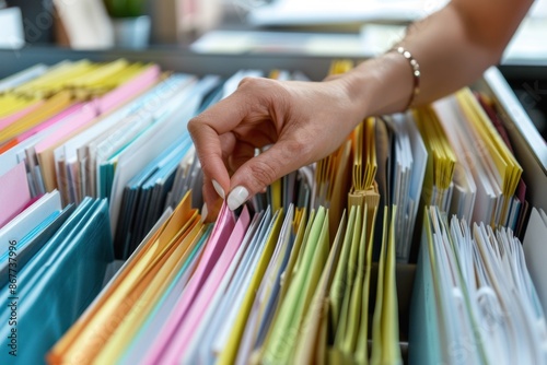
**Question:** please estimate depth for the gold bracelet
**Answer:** about 0.713 m

